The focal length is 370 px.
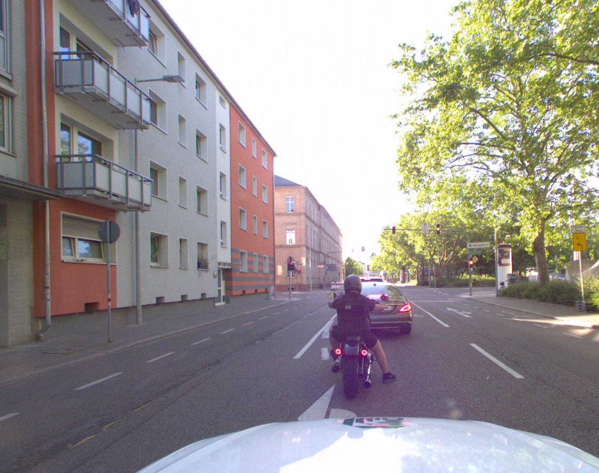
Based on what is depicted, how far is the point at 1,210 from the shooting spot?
34.4 ft

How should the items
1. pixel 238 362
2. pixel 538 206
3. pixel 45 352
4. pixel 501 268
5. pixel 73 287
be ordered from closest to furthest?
pixel 238 362, pixel 45 352, pixel 73 287, pixel 538 206, pixel 501 268

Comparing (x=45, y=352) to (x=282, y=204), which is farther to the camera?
(x=282, y=204)

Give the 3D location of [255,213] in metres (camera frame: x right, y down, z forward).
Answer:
(-2.86, -1.52, 28.28)

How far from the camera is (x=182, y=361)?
309 inches

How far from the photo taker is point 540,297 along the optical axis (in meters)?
17.6

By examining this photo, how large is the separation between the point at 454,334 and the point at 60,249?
10.9m

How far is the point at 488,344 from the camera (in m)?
7.52

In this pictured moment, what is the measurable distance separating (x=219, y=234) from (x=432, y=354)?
1690cm

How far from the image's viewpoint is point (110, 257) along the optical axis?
13.7 m

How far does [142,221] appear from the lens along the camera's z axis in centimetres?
1520

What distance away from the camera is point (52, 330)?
11.3 meters

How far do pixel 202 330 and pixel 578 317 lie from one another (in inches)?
509

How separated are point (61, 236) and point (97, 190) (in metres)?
1.57

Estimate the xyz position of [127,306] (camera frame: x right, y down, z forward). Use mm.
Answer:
(-5733, 2459, 13986)

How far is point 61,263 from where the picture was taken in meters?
11.5

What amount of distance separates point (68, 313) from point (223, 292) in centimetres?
1162

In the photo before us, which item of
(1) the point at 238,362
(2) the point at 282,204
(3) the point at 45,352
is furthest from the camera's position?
(2) the point at 282,204

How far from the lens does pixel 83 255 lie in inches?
512

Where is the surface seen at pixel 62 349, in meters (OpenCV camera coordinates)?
(-5.46, 2.69, 9.78)

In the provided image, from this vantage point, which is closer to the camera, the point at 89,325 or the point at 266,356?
the point at 266,356

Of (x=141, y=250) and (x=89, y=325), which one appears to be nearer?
(x=89, y=325)

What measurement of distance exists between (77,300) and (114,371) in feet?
17.9
